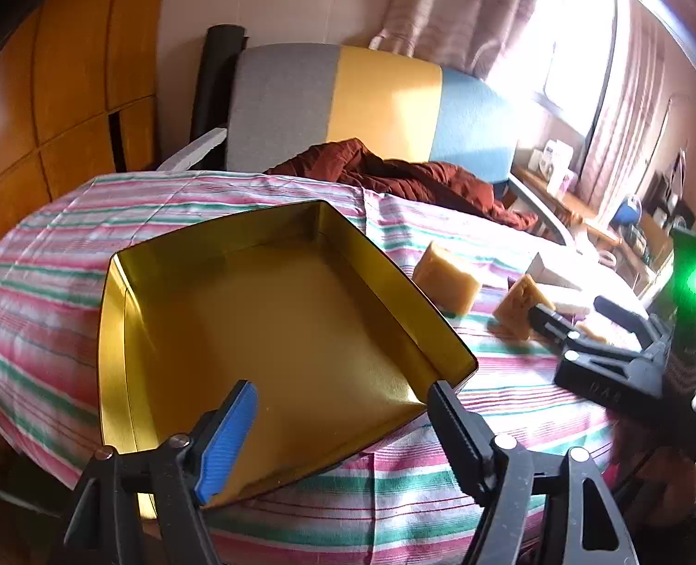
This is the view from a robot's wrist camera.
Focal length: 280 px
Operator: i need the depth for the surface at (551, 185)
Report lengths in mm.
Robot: About 1079 mm
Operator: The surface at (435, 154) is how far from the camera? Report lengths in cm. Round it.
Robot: About 96 cm
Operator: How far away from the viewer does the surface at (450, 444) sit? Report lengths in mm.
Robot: About 83 mm
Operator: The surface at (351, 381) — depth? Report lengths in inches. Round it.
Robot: About 9 in
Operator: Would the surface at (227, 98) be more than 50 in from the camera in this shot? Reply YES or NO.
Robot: NO
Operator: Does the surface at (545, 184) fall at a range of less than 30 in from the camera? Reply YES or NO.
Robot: NO
